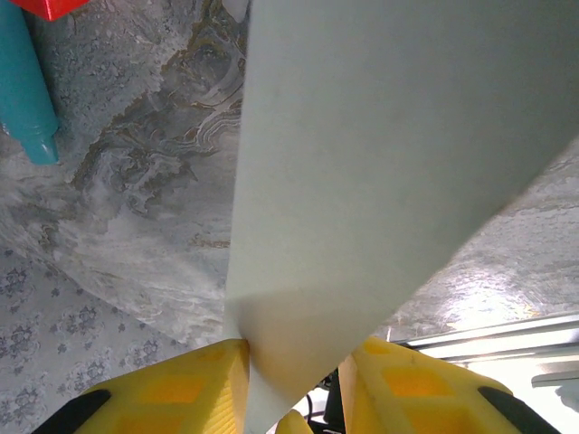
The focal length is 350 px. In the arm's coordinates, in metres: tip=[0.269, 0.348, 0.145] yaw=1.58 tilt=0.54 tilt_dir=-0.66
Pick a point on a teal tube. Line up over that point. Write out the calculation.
Teal tube: at (29, 119)
Going straight down, the gripper lands at: (294, 351)
Error right in the picture ≈ -0.215 m
Error up in the picture ≈ -0.032 m, ignoring height (the point only appears above the landing spot because of the viewpoint)
Picture right, in the arm's axes = (cos(yaw), sin(yaw)) = (cos(1.58), sin(1.58)) = (-0.009, 1.000)
Picture up, in the arm's axes = (-sin(yaw), cos(yaw)) = (-1.000, -0.009)
Move = error right · picture right + error up · picture up = -0.215 · (-0.009, 1.000) + (-0.032) · (-1.000, -0.009) = (0.034, -0.215) m
Target = tip + move = (0.269, 0.348) + (0.034, -0.215) = (0.303, 0.133) m
Length of the move = √(0.034² + (-0.215)²) = 0.218 m
Lined up before moving (within 0.02 m)? 0.218 ≥ 0.02, so no
